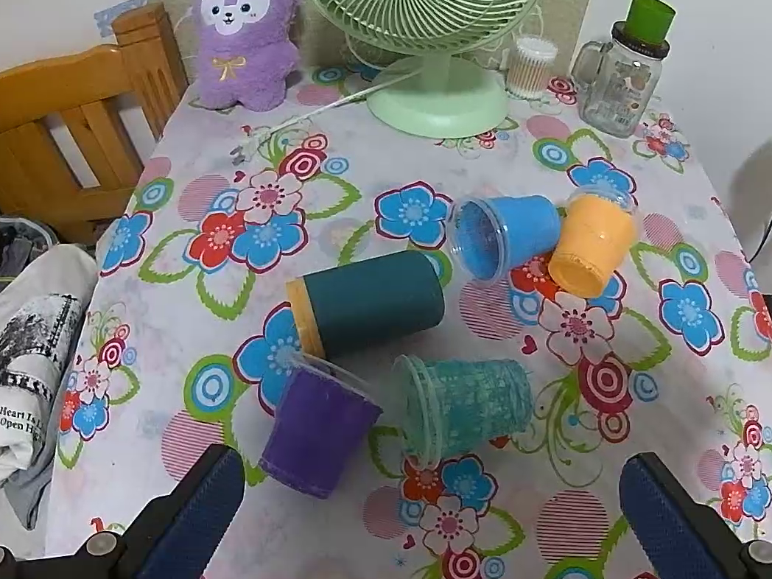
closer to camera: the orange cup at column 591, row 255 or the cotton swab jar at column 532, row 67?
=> the orange cup
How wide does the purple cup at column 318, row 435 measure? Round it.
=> roughly 6 cm
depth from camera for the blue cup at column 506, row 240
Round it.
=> roughly 34 cm
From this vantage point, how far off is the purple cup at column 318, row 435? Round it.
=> roughly 26 cm
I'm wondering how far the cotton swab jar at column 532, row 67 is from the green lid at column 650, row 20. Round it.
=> roughly 17 cm
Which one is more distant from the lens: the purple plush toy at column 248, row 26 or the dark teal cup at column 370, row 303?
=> the purple plush toy
